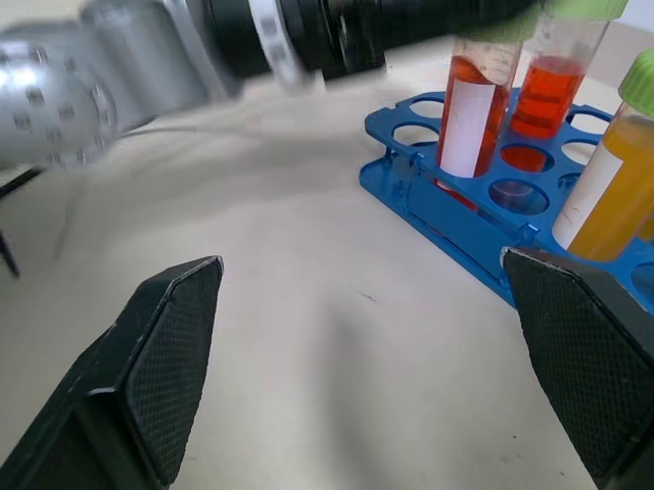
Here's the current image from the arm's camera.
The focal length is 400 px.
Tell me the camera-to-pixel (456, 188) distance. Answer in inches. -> 7.8
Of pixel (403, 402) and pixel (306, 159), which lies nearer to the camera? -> pixel (403, 402)
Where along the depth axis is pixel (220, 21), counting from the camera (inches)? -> 6.1
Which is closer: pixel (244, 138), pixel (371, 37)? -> pixel (371, 37)
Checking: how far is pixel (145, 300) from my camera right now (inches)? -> 2.7
